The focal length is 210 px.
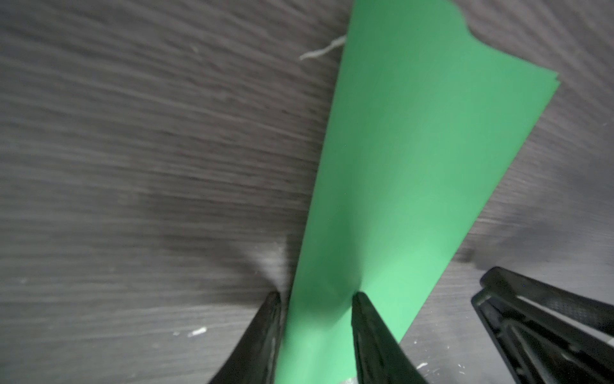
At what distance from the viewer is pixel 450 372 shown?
217 millimetres

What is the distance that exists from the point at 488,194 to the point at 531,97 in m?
0.04

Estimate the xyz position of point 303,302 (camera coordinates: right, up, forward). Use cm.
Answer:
(-0.5, -4.7, 9.2)

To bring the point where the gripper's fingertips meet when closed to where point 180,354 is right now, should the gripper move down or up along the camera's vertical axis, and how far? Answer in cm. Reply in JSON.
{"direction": "down", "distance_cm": 2.1}

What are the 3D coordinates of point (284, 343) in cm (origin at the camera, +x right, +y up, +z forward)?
(-1.4, -7.3, 10.4)

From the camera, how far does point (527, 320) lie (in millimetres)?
107

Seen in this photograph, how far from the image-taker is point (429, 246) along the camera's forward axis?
103 millimetres

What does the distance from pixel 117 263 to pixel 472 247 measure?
161 millimetres

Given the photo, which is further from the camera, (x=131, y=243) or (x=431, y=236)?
(x=431, y=236)

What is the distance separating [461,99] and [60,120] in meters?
0.11

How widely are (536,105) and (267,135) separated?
104mm

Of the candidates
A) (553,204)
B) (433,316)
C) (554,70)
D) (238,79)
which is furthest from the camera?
(433,316)

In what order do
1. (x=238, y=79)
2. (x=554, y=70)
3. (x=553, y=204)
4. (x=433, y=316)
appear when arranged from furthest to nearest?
(x=433, y=316)
(x=553, y=204)
(x=554, y=70)
(x=238, y=79)

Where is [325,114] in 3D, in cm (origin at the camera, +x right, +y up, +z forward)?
(0.3, 1.9, 6.4)

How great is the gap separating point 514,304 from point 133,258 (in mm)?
167

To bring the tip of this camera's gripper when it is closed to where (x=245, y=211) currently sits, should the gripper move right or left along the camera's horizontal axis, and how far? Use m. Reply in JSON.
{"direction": "left", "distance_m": 0.022}

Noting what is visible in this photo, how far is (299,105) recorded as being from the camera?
6.1 cm

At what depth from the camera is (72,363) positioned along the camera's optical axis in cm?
8.2

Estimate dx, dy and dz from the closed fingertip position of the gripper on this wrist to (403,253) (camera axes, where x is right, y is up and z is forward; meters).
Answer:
(0.042, 0.021, 0.004)

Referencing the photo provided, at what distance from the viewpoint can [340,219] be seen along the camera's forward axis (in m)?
0.08

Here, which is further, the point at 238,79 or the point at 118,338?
the point at 118,338

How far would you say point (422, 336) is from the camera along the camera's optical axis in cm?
15.9

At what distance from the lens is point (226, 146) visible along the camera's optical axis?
6.1 cm

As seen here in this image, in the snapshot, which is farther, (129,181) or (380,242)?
(380,242)

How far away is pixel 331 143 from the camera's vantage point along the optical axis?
6.6 cm

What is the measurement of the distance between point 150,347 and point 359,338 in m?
0.09

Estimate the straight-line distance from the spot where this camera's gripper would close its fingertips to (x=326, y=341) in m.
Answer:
0.03
